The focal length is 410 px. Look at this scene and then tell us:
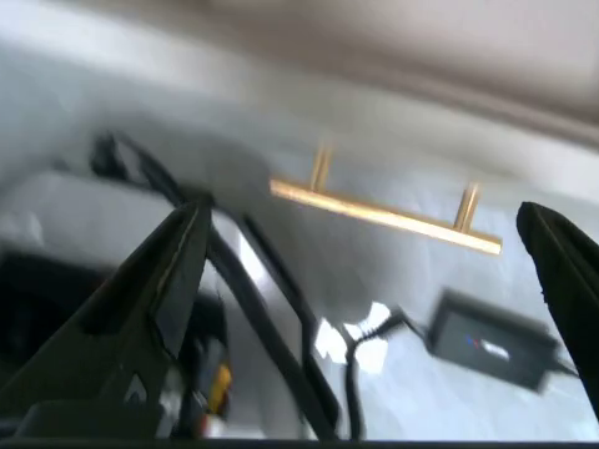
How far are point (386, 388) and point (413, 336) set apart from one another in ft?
0.398

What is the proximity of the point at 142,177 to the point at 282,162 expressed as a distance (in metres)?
0.286

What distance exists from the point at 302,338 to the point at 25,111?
0.669 meters

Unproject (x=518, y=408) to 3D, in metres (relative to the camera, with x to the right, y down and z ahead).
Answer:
(0.425, 0.358, 0.759)

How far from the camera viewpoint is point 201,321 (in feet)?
1.714

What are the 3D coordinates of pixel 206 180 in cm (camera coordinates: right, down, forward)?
(-16.8, -8.1, 77.0)

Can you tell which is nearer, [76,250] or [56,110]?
[76,250]

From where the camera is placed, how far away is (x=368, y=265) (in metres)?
0.756

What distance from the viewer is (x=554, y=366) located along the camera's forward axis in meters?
0.709

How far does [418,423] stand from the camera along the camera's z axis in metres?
0.793

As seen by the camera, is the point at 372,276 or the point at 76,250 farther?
the point at 372,276

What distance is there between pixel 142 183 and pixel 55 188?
10.6 cm

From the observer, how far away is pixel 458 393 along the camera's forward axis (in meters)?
0.770

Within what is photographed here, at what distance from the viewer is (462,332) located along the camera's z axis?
28.33 inches

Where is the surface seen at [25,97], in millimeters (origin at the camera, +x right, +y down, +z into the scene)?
(-494, -230, 790)

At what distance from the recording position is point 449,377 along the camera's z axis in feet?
2.519

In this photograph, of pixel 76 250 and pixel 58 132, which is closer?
pixel 76 250

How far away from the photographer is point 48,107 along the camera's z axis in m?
0.787

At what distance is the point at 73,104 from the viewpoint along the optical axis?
2.567 ft

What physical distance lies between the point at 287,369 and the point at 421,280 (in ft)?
1.138

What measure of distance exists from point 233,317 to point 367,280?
0.331 metres
